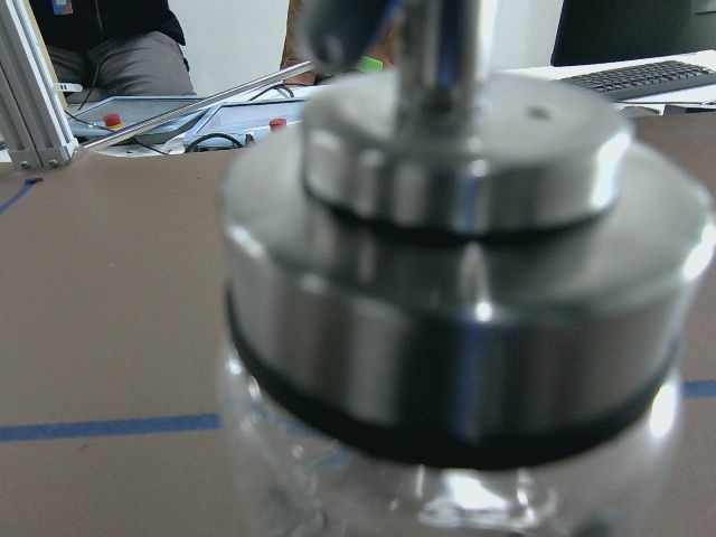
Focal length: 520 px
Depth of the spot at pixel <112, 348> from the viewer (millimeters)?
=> 317 millimeters
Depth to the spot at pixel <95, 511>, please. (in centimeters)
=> 22.4 centimeters
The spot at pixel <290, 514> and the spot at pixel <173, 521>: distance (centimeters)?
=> 5.1 centimeters
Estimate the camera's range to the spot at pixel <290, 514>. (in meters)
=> 0.213 meters
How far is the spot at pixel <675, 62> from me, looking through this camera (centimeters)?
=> 106.6 centimeters
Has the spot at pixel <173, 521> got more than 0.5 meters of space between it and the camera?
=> no
